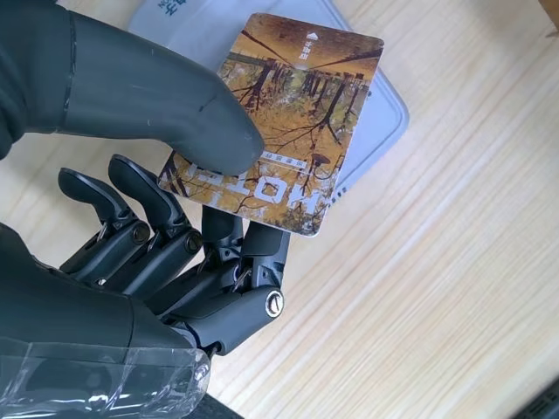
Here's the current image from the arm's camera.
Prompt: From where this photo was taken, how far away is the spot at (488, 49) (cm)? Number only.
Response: 23.2

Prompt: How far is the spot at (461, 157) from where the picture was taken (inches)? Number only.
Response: 9.4

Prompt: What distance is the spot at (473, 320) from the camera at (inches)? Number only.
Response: 10.4

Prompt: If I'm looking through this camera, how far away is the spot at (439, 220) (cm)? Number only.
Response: 24.2

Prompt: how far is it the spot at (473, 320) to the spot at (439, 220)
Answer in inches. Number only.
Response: 3.1

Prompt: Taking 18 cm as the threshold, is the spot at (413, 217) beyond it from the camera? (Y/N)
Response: Y

